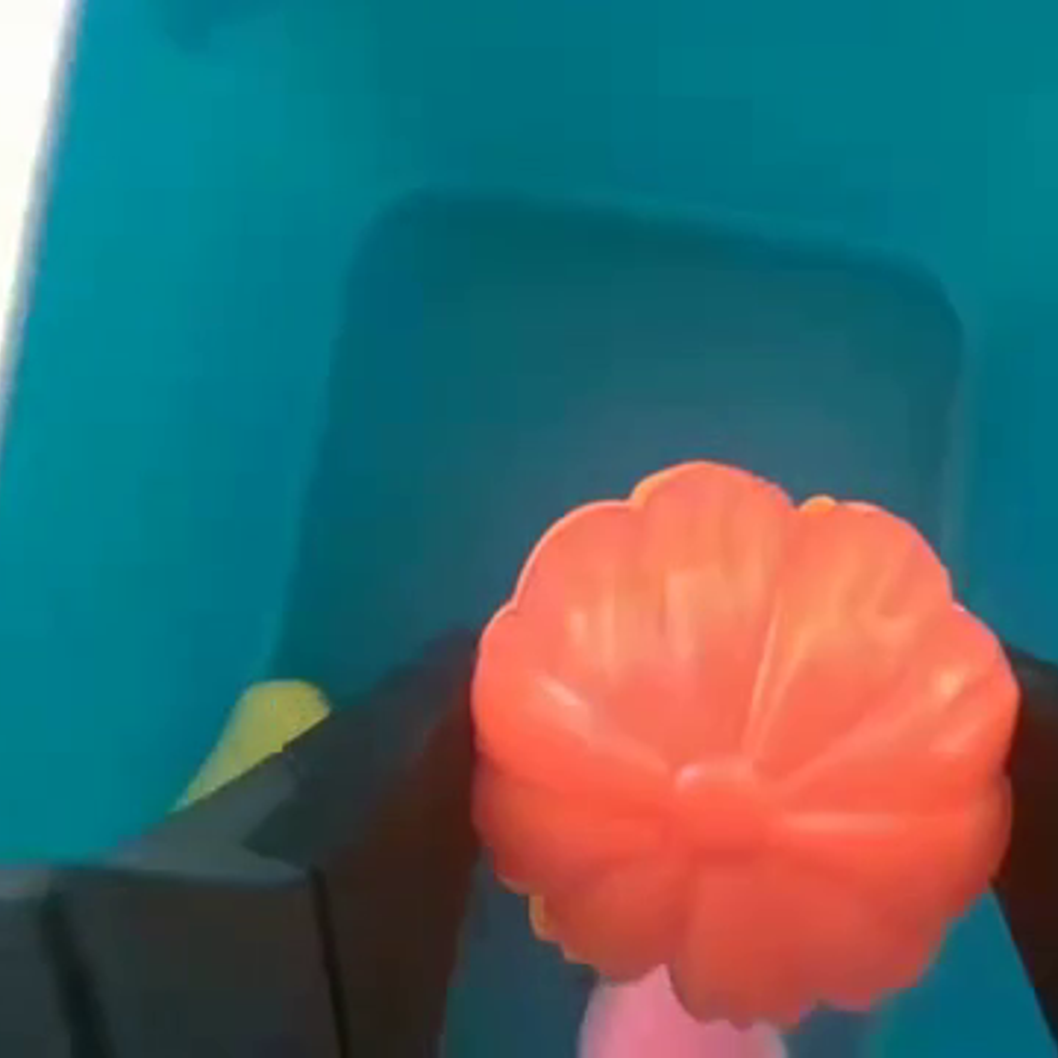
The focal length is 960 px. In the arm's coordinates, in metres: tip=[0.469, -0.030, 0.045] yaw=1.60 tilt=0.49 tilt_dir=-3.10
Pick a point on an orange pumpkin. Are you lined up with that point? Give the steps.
Orange pumpkin: at (745, 689)
Spot straight below the gripper: (698, 690)
Gap right in the picture ~ 0.002 m
Gap up in the picture ~ 0.001 m
Picture right, in the arm's axes = (cos(yaw), sin(yaw)) = (cos(1.60), sin(1.60)) = (-0.029, 1.000)
Picture up, in the arm's axes = (-sin(yaw), cos(yaw)) = (-1.000, -0.029)
Move = gap right * picture right + gap up * picture up = 0.002 * (-0.029, 1.000) + 0.001 * (-1.000, -0.029) = (-0.001, 0.002) m
Goal = tip + move = (0.469, -0.030) + (-0.001, 0.002) = (0.468, -0.028) m
Length of the move = sqrt((-0.001)**2 + 0.002**2) = 0.002 m
Lined up (within 0.02 m)? 0.002 < 0.02, so yes
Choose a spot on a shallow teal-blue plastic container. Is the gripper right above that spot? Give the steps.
Shallow teal-blue plastic container: at (489, 251)
Spot straight below the gripper: (698, 690)
Gap right in the picture ~ -0.031 m
Gap up in the picture ~ 0.073 m
Picture right, in the arm's axes = (cos(yaw), sin(yaw)) = (cos(1.60), sin(1.60)) = (-0.029, 1.000)
Picture up, in the arm's axes = (-sin(yaw), cos(yaw)) = (-1.000, -0.029)
Move = gap right * picture right + gap up * picture up = -0.031 * (-0.029, 1.000) + 0.073 * (-1.000, -0.029) = (-0.072, -0.033) m
Goal = tip + move = (0.469, -0.030) + (-0.072, -0.033) = (0.397, -0.063) m
Length of the move = sqrt((-0.072)**2 + (-0.033)**2) = 0.079 m
Lined up (within 0.02 m)? 0.079 >= 0.02, so no
